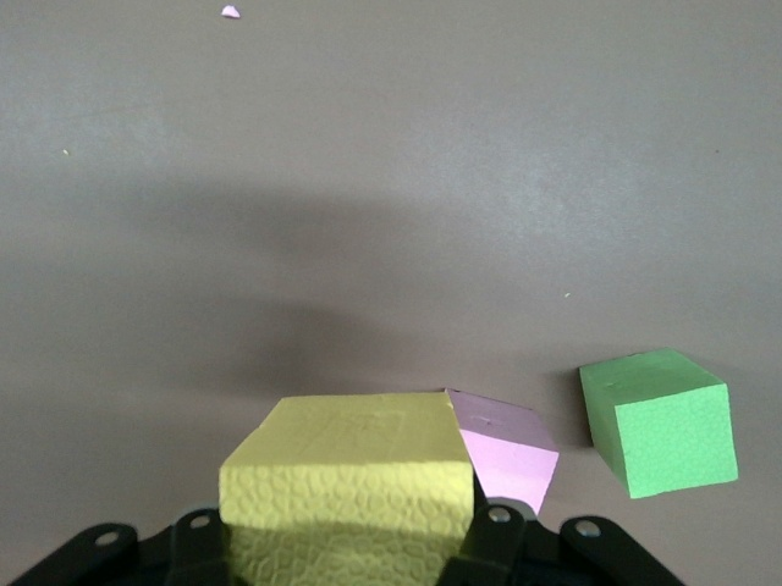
> Suppose the green block at column 657, row 409 stays put and the light pink block at column 511, row 448 is blown toward it. Would the light pink block at column 511, row 448 drift to the right in the photo?
yes
> Assuming identical actual sizes, which would cover fewer pixels: the yellow foam cube at column 348, row 488 or the green block at column 657, row 409?
the green block
> Would the green block at column 657, row 409 have to shift left in the image to move horizontally toward the light pink block at column 511, row 448?
yes
> If a depth cutoff kept only the closer of the green block at column 657, row 409 and the yellow foam cube at column 348, row 488, would the green block at column 657, row 409 be cut out?
yes
